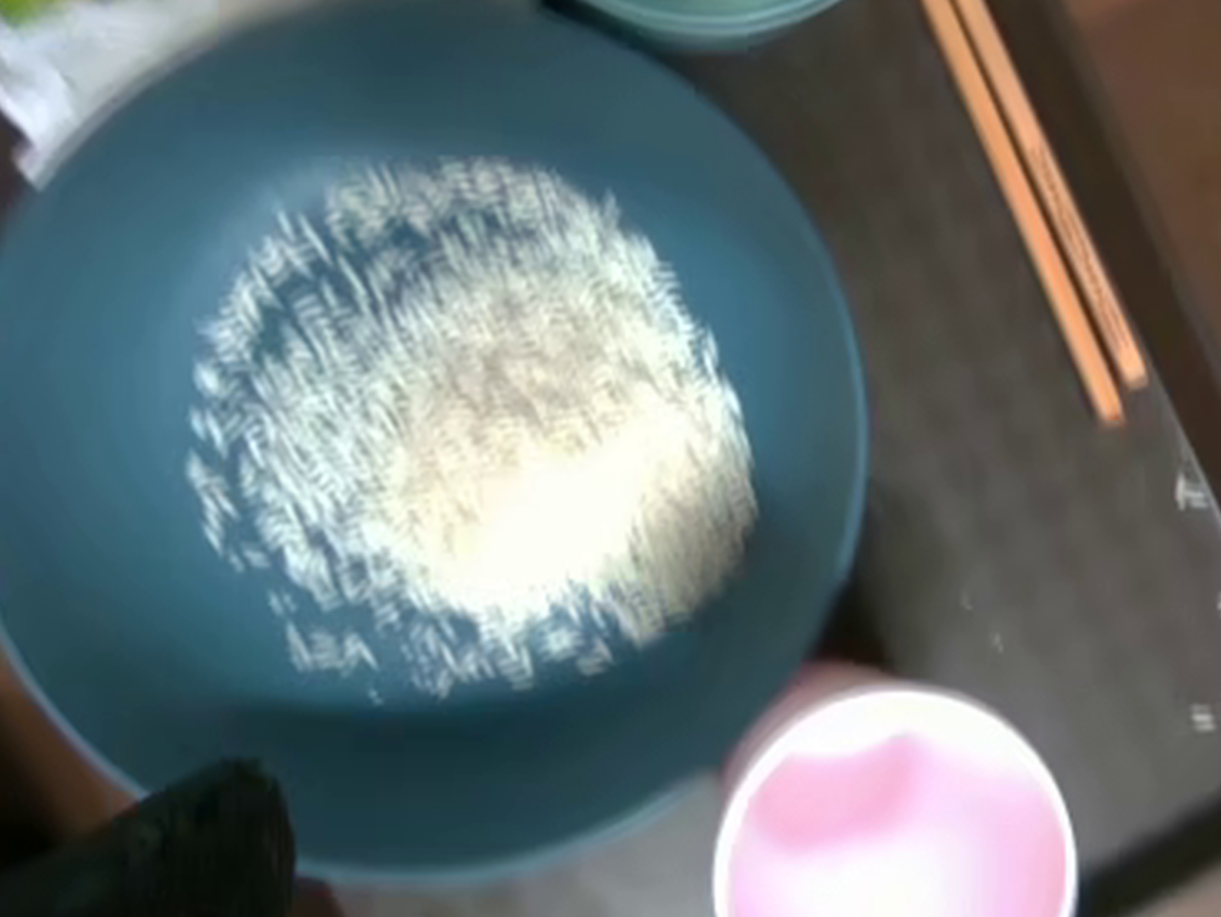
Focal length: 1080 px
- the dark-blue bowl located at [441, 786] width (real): 20.0 centimetres
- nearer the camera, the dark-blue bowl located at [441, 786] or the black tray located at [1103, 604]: the dark-blue bowl
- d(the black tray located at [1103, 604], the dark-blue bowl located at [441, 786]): 19.0 centimetres
